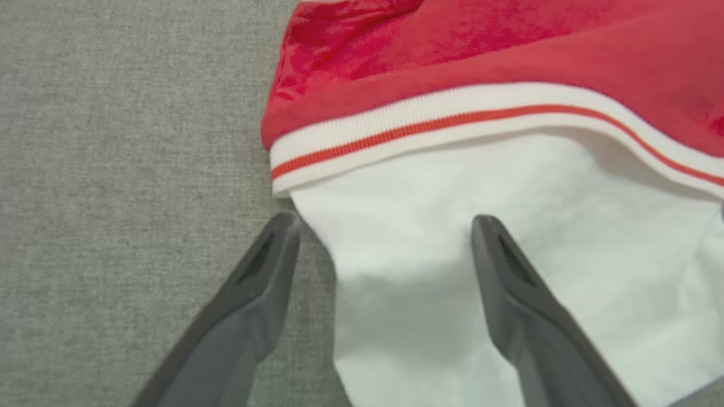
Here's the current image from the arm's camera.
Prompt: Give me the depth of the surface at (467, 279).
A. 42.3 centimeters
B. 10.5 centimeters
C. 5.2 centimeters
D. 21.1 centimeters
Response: B

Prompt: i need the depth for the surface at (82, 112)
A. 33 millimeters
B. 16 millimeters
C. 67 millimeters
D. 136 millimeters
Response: D

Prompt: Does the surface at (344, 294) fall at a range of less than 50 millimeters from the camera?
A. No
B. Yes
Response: A

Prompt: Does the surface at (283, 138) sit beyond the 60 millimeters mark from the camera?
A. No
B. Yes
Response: B

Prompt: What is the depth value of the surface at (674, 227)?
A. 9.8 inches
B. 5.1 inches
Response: B

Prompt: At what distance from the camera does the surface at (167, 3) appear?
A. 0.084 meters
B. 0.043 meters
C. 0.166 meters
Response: C

